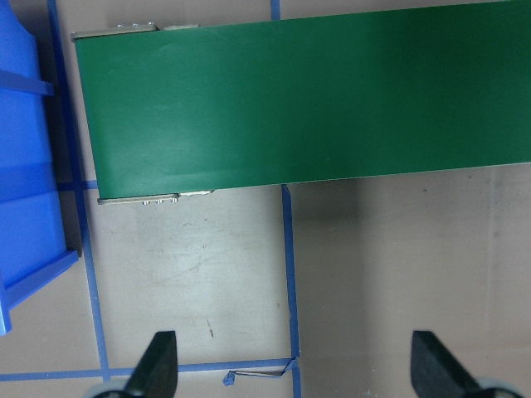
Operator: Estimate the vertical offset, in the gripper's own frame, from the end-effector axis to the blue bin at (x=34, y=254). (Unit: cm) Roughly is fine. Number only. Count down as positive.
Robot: 2
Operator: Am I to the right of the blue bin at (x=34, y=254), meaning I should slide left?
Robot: yes
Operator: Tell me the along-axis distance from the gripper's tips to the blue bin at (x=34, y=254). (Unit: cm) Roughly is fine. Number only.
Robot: 22
